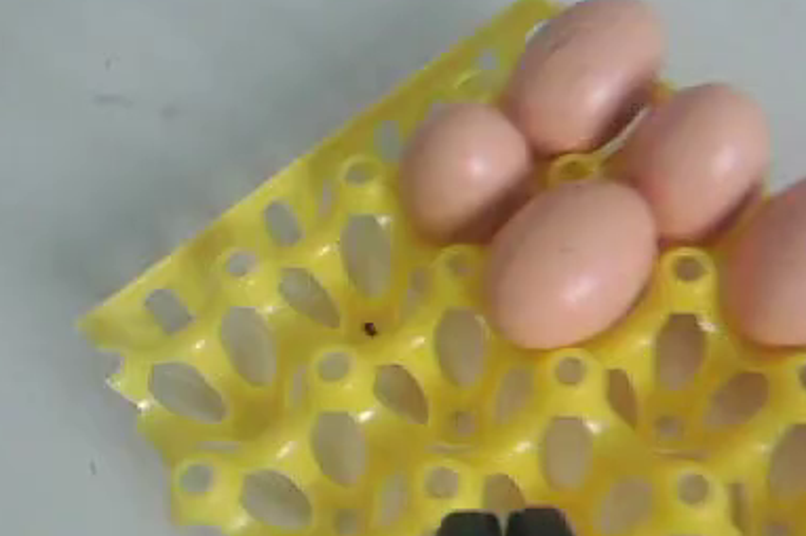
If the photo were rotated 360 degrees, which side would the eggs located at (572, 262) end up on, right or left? Right.
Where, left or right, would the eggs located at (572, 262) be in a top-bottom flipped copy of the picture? Right.
